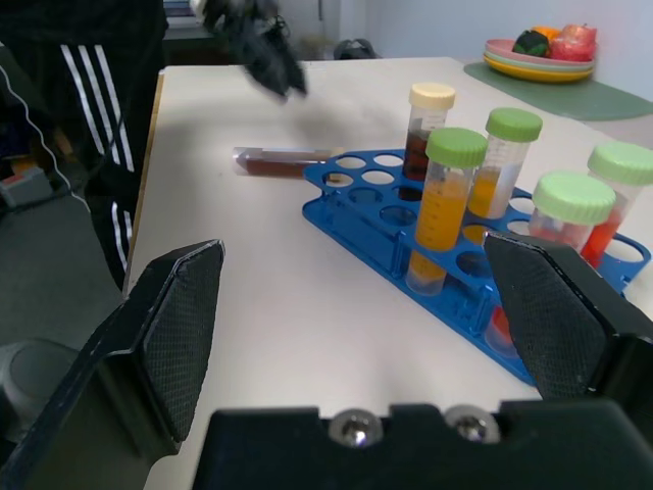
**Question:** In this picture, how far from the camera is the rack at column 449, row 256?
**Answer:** The range from the camera to the rack at column 449, row 256 is 26.2 centimetres.

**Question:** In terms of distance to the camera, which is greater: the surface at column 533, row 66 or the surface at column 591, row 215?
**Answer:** In this photo, of the surface at column 533, row 66 and the surface at column 591, row 215, the more distant one is the surface at column 533, row 66.

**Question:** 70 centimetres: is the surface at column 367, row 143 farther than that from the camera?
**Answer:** No

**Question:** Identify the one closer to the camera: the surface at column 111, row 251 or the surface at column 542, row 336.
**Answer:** Between the surface at column 111, row 251 and the surface at column 542, row 336, the lens is nearest to the surface at column 542, row 336.

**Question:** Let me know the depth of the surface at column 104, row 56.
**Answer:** From the viewpoint of this photo, the surface at column 104, row 56 is 75.6 centimetres away.

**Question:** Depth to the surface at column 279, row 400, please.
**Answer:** By my estimate, the surface at column 279, row 400 is 22.8 centimetres from the camera.

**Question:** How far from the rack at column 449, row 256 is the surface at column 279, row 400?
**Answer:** The straight-line distance between the surface at column 279, row 400 and the rack at column 449, row 256 is 13.8 centimetres.

